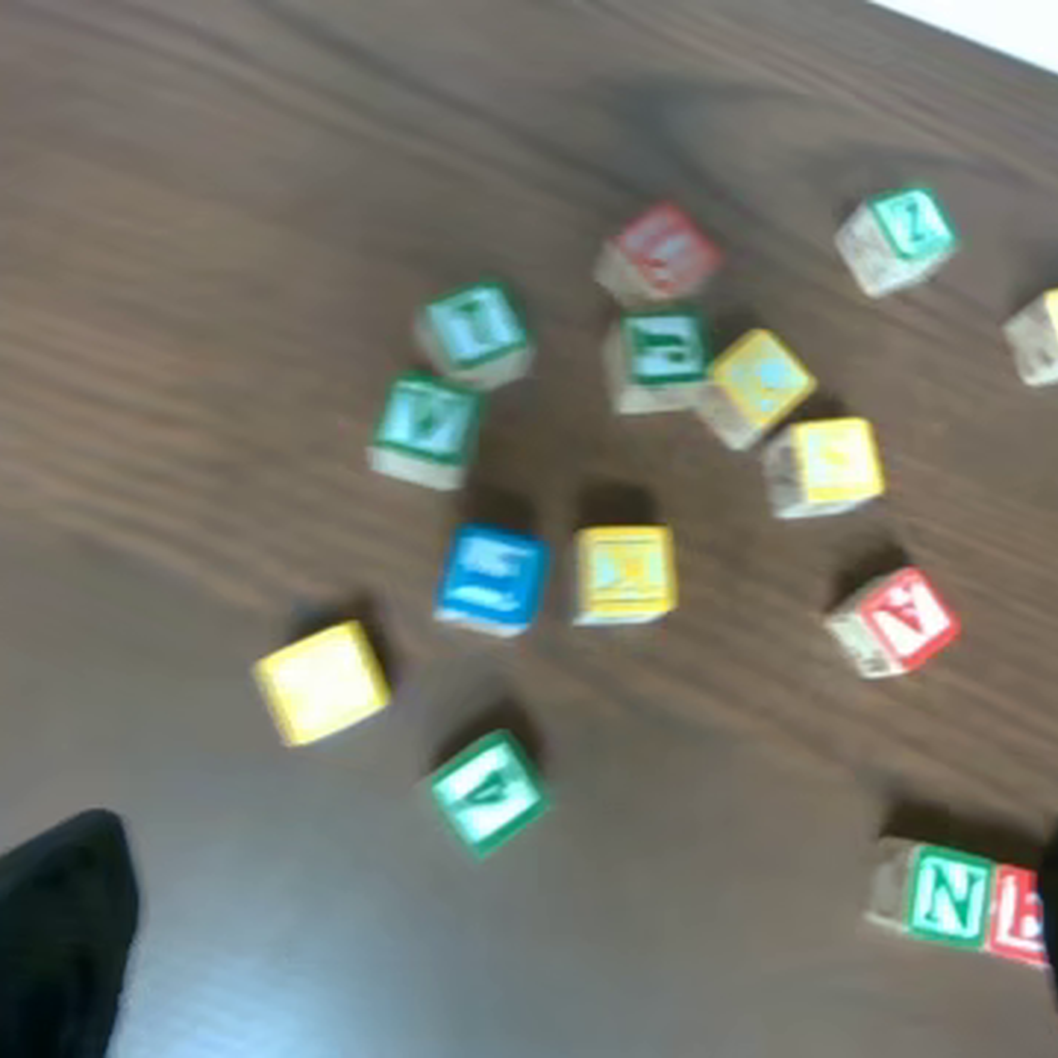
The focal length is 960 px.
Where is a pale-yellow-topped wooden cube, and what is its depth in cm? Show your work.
Position in the image: (759, 386)
Edges: (713, 426), (790, 350)
Span in the image = √((790 - 713)² + (426 - 350)²) = 108 px
Physical span ≈ 4.1 cm
Distance from the camera = focal length · physical span / span in the image = 960 · 4.1 / 108 = 36.4 cm
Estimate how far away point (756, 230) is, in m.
0.406
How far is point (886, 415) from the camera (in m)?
0.396
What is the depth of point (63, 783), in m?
0.316
